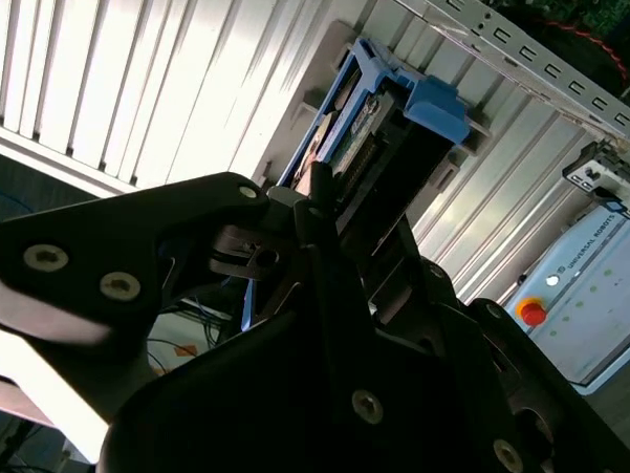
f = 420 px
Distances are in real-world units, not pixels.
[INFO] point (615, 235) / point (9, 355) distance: 0.587 m.
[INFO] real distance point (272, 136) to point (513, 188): 0.296 m.
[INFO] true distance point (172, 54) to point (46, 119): 0.175 m.
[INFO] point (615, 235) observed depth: 0.487 m.
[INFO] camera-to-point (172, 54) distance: 0.439 m.
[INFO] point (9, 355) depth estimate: 0.070 m.
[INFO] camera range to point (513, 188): 0.498 m.
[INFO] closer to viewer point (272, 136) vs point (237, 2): Point (237, 2).
